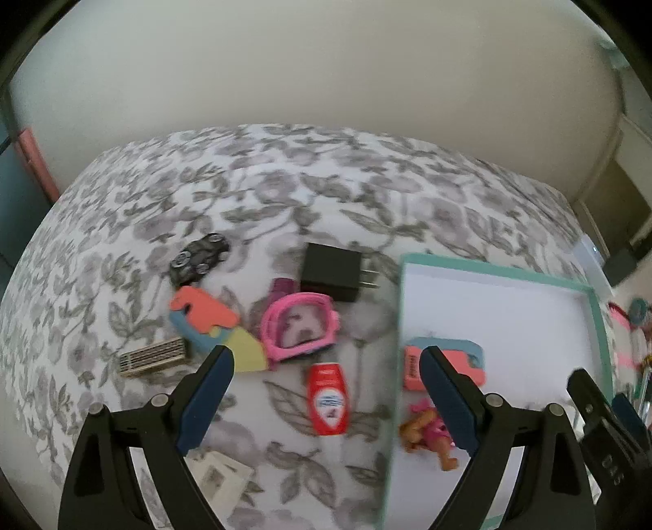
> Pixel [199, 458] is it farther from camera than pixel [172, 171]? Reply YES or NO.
NO
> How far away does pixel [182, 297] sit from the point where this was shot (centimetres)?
19.6
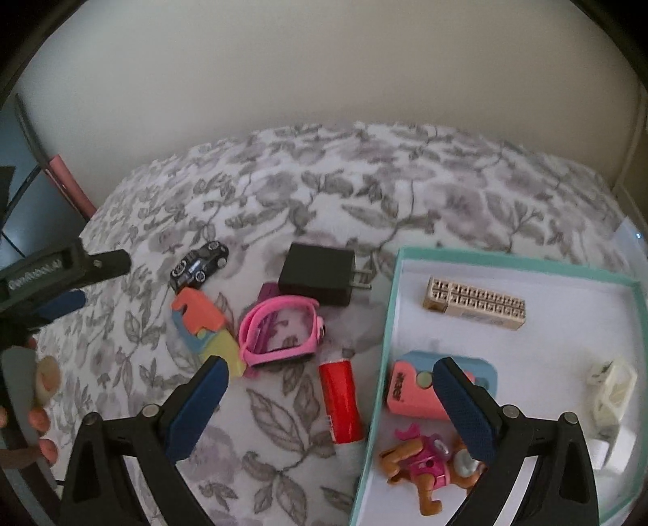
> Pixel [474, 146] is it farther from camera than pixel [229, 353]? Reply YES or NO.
YES
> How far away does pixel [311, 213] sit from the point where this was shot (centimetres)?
25.6
